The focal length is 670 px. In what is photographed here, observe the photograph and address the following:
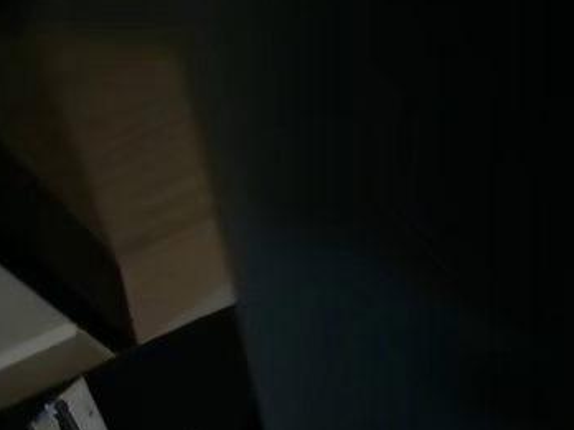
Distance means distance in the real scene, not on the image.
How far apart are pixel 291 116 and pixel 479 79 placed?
0.040 ft

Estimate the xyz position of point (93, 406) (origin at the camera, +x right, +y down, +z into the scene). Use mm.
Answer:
(-232, 230, 807)

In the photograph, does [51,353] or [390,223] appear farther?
[51,353]

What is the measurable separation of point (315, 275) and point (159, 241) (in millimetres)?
904

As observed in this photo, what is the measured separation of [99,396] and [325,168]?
84.6 cm

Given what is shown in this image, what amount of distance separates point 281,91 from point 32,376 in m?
0.865

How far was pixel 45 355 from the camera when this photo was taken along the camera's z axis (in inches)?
31.95

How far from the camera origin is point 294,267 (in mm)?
48

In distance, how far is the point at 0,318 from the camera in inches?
30.32

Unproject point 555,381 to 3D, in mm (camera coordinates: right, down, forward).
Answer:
(18, 11, 43)

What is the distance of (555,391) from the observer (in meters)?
0.044

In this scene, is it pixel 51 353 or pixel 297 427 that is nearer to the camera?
pixel 297 427

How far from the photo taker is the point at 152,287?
89.8 centimetres

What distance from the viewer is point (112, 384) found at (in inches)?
32.70

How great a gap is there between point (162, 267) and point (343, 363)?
0.880m

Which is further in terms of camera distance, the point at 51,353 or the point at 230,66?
the point at 51,353

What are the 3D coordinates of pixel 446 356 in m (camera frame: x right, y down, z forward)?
(0.011, 0.010, 0.045)

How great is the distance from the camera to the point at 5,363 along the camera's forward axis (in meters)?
0.807

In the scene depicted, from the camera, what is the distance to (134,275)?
36.03 inches

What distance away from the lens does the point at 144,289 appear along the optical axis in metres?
0.900
